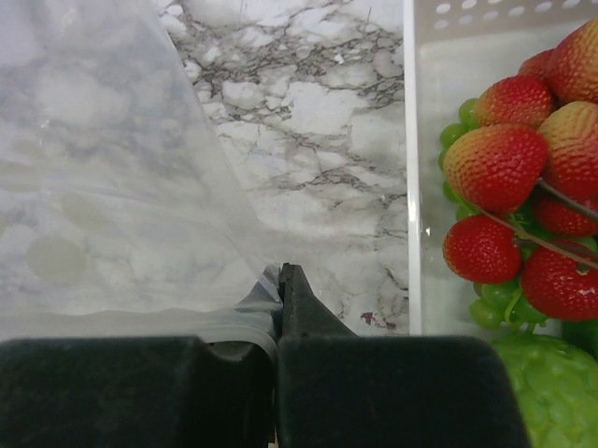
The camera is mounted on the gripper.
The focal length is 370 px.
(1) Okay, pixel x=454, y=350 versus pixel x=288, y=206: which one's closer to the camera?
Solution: Pixel x=454, y=350.
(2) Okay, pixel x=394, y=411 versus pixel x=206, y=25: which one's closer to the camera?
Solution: Pixel x=394, y=411.
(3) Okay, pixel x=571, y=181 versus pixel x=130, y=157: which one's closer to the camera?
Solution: Pixel x=571, y=181.
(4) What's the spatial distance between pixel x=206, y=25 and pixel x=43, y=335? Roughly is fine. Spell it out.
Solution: Three hundred twenty-one millimetres.
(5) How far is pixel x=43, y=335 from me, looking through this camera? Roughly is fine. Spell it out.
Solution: Three hundred thirty-nine millimetres.
